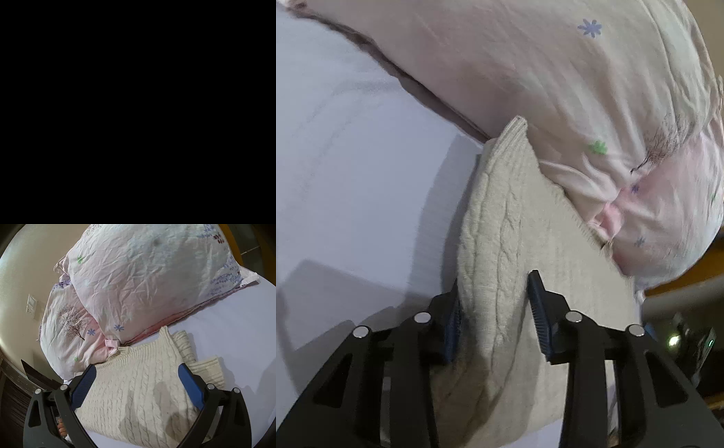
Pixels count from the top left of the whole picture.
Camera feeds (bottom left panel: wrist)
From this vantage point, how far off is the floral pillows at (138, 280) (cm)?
17.6cm
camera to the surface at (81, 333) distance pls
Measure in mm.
327mm
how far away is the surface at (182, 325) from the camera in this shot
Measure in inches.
8.9in
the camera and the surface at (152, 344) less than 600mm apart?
yes
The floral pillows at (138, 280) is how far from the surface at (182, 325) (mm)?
137mm
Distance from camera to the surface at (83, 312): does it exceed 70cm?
no
